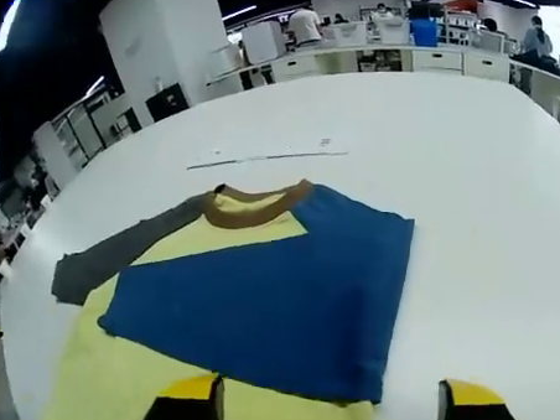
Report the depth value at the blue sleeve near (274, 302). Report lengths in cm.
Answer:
18.2 cm
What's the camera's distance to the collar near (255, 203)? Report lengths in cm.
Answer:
28.9 cm
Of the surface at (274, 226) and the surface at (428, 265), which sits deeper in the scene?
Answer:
the surface at (274, 226)
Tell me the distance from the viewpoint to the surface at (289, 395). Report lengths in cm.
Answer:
12.7 cm
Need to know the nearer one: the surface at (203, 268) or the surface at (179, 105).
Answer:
the surface at (203, 268)
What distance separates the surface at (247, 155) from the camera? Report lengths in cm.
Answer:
41.8 cm
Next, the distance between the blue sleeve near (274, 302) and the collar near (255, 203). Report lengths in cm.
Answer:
13.2 cm
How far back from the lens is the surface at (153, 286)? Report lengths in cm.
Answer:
23.9 cm
